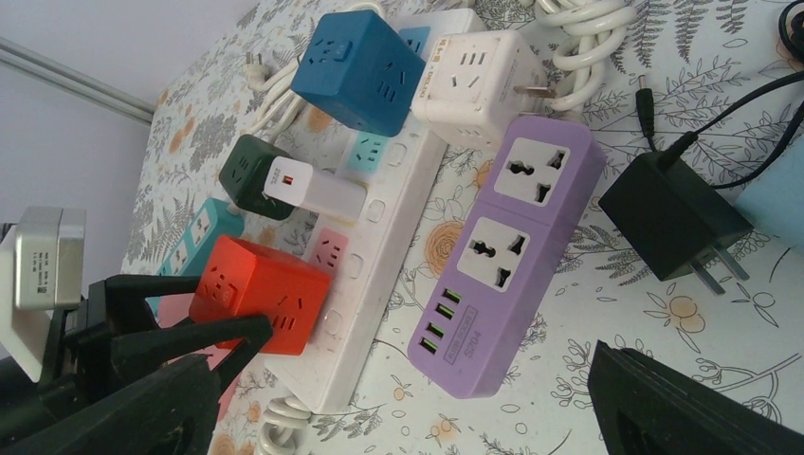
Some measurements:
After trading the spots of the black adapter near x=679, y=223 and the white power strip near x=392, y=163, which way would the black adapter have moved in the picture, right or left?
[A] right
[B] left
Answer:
B
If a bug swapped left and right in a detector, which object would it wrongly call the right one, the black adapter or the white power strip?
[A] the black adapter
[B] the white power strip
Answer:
B
